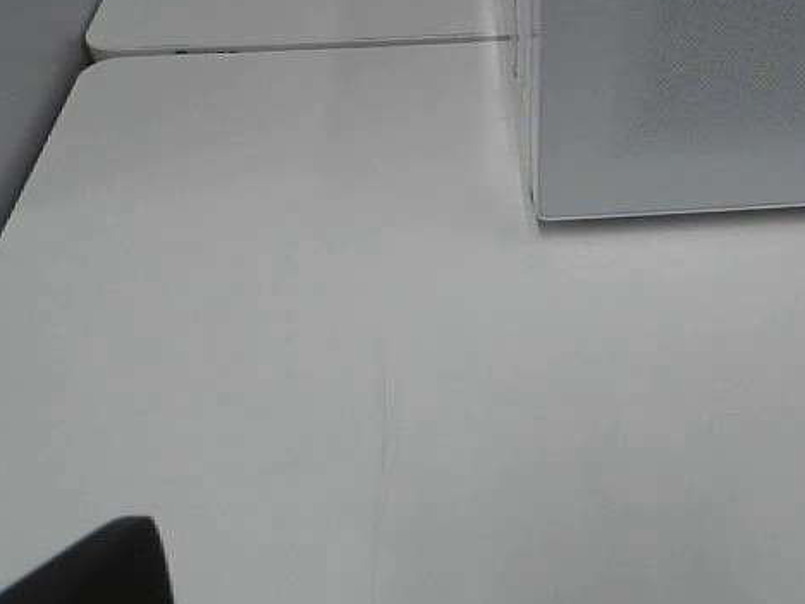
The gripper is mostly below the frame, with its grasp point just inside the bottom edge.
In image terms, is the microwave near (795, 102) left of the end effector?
No.
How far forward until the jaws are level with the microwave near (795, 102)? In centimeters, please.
40.2 cm.
